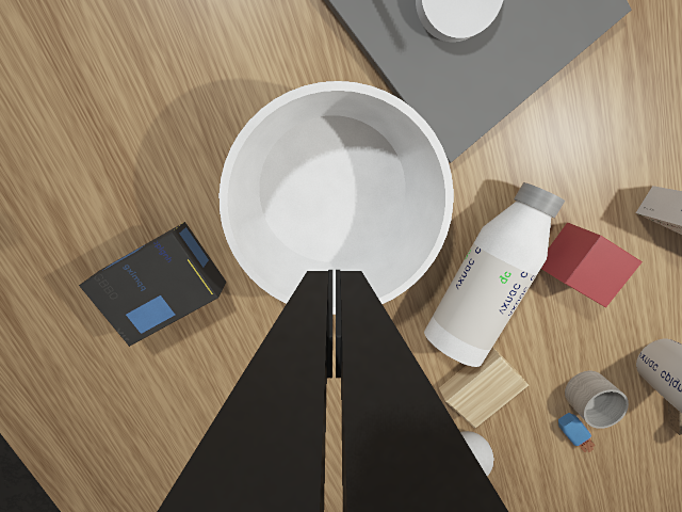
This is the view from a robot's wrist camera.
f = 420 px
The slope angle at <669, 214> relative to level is 89°.
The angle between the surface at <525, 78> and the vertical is 90°.
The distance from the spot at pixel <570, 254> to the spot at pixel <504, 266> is 0.062 m.
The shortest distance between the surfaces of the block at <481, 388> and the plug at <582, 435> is 0.068 m.
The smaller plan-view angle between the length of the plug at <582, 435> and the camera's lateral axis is 50°.
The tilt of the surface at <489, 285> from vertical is 60°.
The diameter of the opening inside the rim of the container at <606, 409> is 0.035 m.
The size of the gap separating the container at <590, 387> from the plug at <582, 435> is 0.006 m.
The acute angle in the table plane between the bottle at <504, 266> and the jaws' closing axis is 66°.
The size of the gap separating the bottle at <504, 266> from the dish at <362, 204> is 0.042 m.
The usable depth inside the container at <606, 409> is 0.022 m.
